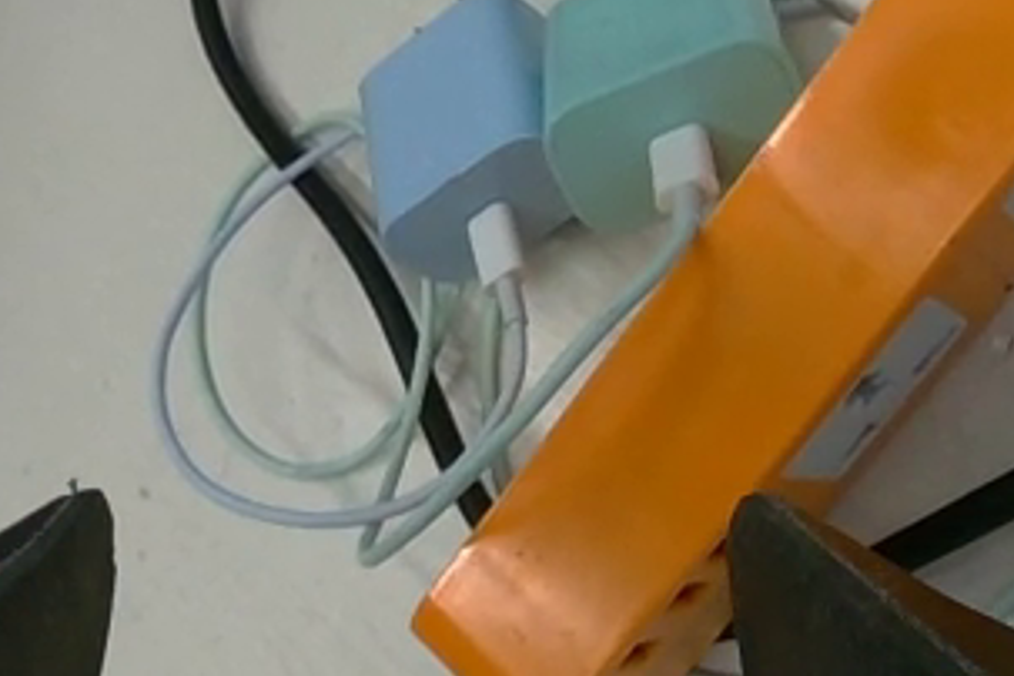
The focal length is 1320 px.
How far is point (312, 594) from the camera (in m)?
0.307
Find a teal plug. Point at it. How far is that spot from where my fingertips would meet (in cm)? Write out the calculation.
Where the fingertips would meet: pixel (419, 528), depth ≈ 14.9 cm
Teal plug: pixel (667, 45), depth ≈ 21.1 cm
Forward = object depth - fingertip depth = 21.1 - 14.9 = 6.2 cm
Right of the fingertips ≈ 3.9 cm
Down from the fingertips ≈ -7.0 cm
Distance = √(forward² + right² + down²) = √(6.2² + 3.9² + (-7.0)²) = 10.1 cm
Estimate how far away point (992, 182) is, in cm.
17.4
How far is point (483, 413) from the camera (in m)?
0.281
